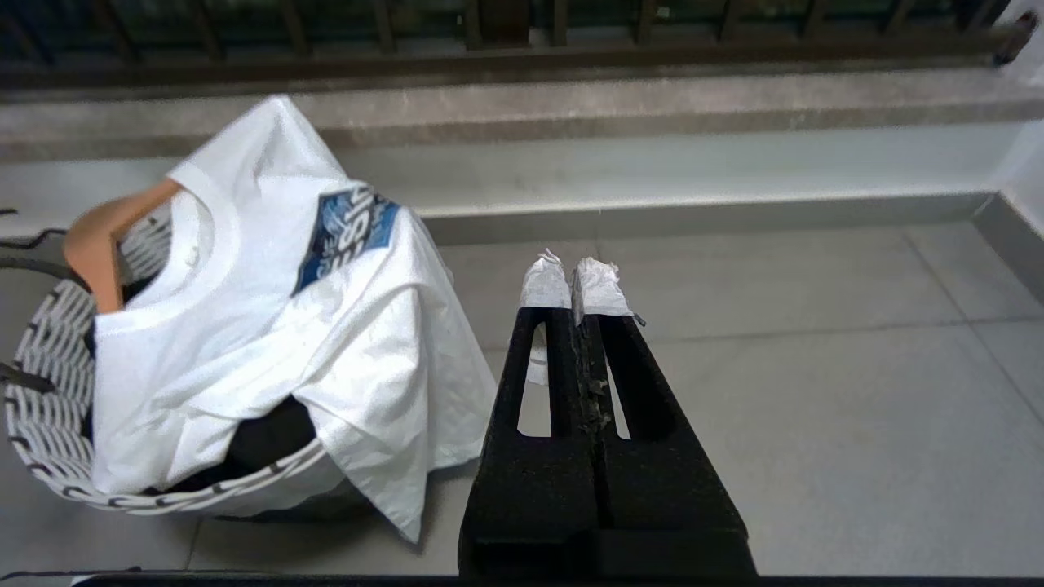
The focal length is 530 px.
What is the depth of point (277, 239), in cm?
54.0
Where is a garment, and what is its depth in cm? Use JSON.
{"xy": [303, 306], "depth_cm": 45.2}
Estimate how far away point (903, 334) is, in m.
0.847
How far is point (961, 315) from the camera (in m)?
0.873
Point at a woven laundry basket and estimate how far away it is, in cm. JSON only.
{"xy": [298, 490], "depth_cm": 43.9}
